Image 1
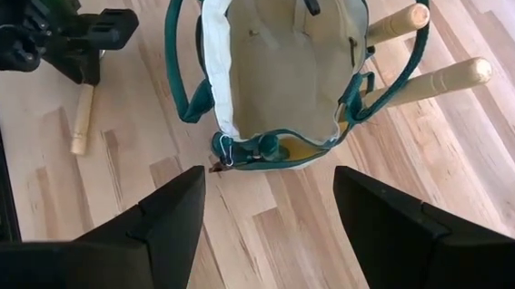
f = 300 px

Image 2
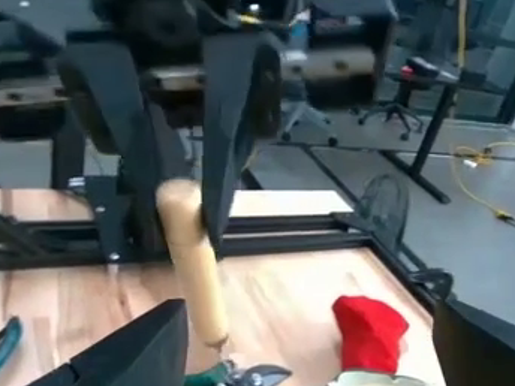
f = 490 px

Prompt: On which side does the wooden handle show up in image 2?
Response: Left

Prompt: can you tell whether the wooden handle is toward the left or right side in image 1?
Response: Right

